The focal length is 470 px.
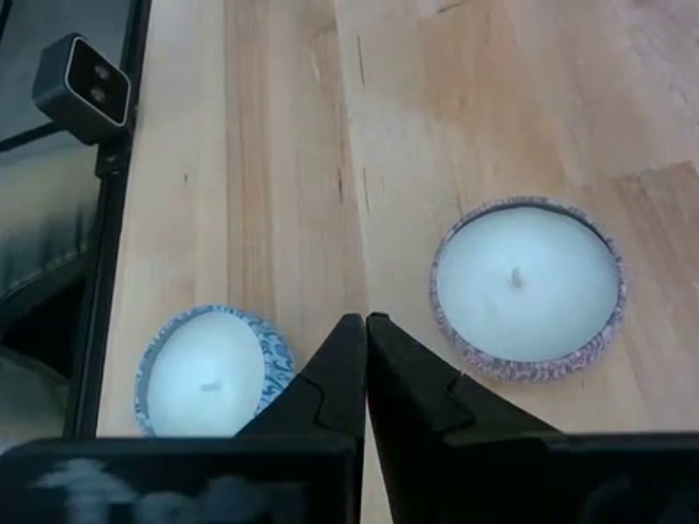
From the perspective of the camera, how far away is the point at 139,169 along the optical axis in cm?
28.1

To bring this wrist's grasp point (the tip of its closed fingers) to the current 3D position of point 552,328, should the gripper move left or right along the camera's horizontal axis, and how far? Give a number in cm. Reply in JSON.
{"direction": "right", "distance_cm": 5.8}

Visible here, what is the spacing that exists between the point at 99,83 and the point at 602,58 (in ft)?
0.877

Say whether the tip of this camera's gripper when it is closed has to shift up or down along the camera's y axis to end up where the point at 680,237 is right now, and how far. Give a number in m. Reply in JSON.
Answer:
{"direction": "up", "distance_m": 0.027}

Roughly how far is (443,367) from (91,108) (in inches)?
10.48

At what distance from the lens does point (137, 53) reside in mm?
324

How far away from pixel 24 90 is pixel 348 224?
2.272 meters

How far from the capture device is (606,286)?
0.502 ft

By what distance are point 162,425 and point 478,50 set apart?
225mm

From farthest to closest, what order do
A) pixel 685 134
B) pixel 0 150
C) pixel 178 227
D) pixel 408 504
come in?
pixel 0 150 → pixel 178 227 → pixel 685 134 → pixel 408 504

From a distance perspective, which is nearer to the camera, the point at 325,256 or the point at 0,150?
the point at 325,256

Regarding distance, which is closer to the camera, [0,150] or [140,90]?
[140,90]

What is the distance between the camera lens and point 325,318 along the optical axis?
8.25 inches

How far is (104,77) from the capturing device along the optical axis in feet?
0.909

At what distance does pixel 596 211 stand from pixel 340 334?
14.5cm

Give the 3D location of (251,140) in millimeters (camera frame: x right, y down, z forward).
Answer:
(-55, -68, 263)

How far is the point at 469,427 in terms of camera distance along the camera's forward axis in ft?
0.202

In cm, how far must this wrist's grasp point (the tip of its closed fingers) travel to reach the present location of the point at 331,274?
10.9

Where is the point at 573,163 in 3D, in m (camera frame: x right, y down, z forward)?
(0.094, -0.041, 0.203)

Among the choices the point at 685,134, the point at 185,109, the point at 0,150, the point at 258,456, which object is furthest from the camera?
the point at 0,150

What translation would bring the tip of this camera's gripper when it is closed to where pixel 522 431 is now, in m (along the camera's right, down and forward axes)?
(0.016, 0.003, -0.049)

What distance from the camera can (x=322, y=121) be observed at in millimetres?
252

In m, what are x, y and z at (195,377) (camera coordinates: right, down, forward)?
(-0.060, 0.045, 0.182)

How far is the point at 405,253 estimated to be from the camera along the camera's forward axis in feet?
0.688

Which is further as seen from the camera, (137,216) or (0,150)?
(0,150)

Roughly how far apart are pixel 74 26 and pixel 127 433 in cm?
233.0

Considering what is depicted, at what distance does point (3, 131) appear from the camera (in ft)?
6.029
